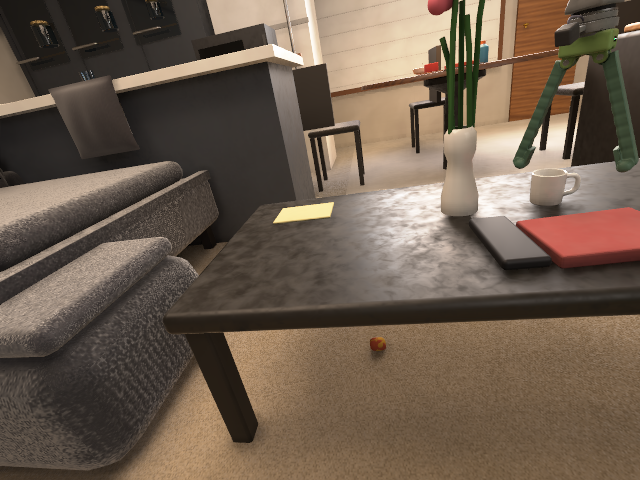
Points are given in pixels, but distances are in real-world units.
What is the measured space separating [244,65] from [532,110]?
411.0cm

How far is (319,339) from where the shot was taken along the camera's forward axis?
107.7 cm

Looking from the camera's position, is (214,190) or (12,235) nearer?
(12,235)

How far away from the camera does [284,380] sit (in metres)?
0.945

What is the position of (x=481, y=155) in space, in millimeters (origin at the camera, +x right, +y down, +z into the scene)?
(1481, -775, 2879)

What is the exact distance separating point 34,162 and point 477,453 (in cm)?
263.8

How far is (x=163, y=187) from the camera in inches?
62.00

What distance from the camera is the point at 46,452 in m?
0.715

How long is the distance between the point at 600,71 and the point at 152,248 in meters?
2.470

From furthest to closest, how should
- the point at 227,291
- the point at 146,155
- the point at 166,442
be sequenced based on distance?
the point at 146,155, the point at 166,442, the point at 227,291

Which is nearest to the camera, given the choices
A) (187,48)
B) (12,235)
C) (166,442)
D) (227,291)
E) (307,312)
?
(307,312)

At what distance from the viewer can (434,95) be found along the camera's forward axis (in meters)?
3.050

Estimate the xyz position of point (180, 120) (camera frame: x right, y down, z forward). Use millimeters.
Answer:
(-762, -653, 1715)

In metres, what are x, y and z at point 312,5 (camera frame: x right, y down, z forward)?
(-0.077, -2.409, 3.226)

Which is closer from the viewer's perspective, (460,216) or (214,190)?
(460,216)

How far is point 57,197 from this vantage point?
3.933 ft

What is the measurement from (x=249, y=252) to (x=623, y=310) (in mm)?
726

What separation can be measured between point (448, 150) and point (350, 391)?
26.92 inches

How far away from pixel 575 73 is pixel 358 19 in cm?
276.1

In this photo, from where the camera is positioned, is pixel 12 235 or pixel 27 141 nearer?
pixel 12 235

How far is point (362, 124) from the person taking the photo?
445.8 centimetres

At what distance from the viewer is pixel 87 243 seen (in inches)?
40.51

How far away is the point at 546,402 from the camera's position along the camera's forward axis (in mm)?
753
